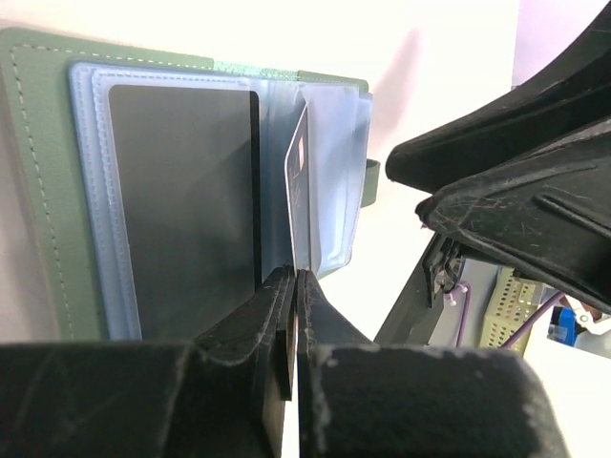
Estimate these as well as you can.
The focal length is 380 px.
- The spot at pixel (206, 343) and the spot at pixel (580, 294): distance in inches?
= 5.1
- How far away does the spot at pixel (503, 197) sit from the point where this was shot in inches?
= 4.7
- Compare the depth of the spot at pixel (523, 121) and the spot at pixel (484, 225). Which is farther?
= spot at pixel (523, 121)
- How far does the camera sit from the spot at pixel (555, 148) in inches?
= 4.7
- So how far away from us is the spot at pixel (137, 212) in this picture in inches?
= 4.4
